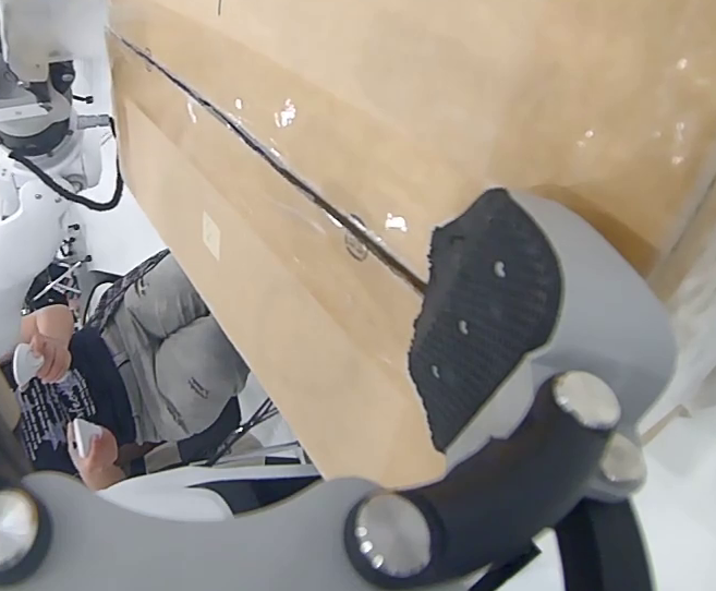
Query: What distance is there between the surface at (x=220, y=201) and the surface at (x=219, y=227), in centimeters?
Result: 1.4 centimeters
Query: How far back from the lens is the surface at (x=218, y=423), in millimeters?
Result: 1189 millimeters
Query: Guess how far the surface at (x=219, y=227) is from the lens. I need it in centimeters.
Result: 23.4 centimeters
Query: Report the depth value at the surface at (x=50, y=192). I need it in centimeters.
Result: 42.1 centimeters
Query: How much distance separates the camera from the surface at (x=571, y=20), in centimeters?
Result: 8.7 centimeters
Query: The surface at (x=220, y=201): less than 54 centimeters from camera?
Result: Yep
